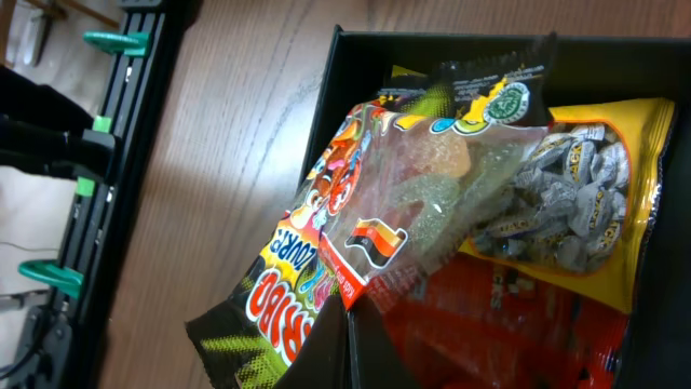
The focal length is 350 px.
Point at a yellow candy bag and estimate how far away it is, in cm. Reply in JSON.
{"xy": [569, 233], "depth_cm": 18.2}
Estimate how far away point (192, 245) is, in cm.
30.7
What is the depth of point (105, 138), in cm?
32.8
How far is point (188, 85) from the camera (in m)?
0.33
